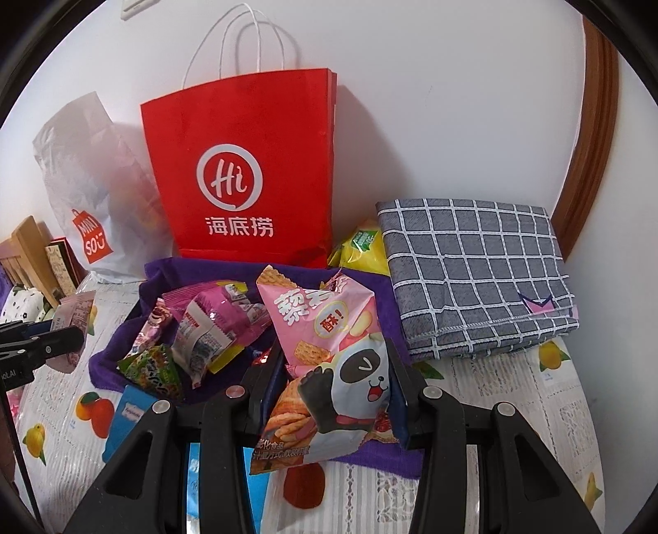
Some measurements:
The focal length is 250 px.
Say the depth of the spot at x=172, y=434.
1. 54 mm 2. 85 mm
1. 54 mm
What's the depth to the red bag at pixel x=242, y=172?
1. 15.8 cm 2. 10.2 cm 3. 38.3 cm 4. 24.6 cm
4. 24.6 cm
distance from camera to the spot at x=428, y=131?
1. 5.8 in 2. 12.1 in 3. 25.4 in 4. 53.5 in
2. 12.1 in
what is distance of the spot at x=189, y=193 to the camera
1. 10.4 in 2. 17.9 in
1. 10.4 in
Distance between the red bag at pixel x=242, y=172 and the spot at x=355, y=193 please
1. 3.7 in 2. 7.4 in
2. 7.4 in
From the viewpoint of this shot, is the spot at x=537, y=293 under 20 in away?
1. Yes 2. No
1. Yes
